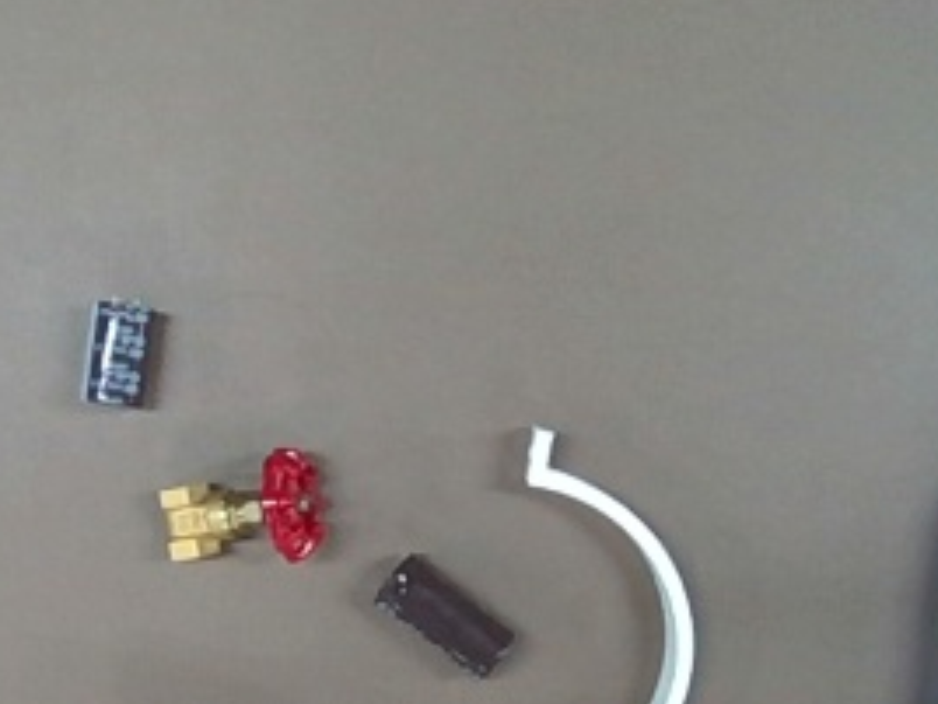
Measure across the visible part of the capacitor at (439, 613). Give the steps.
True size ≈ 6.7 cm
Endpoints: (387, 571), (501, 663)
Size in pixels = √((501 − 387)² + (663 − 571)²) = 146 px
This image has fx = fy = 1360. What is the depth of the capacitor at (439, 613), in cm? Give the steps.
Distance from the camera = focal length × true size ÷ size in pixels = 1360 × 6.7 ÷ 146 = 62.4 cm
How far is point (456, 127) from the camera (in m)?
0.617
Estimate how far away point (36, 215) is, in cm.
63.7
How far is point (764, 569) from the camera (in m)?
0.626
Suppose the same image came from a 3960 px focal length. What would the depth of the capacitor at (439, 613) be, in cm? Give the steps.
Distance from the camera = focal length × true size ÷ size in pixels = 3960 × 6.7 ÷ 146 = 181.7 cm
